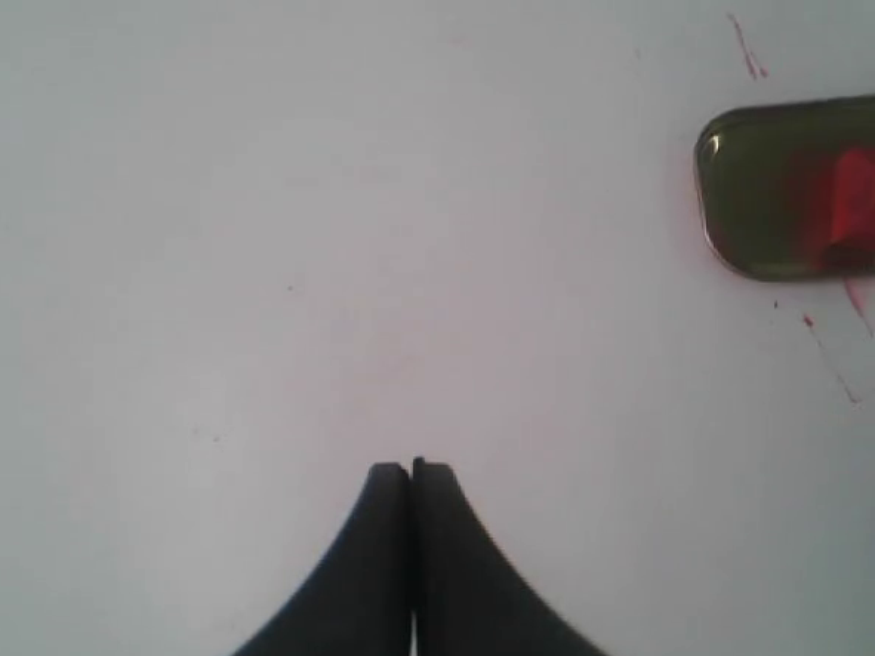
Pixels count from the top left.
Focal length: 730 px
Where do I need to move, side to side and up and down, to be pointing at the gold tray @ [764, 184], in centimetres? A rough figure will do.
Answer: right: 17 cm / up: 1 cm
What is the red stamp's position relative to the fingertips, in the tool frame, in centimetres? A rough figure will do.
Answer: right: 20 cm / up: 1 cm / forward: 23 cm
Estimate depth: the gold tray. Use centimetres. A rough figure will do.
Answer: 34 cm
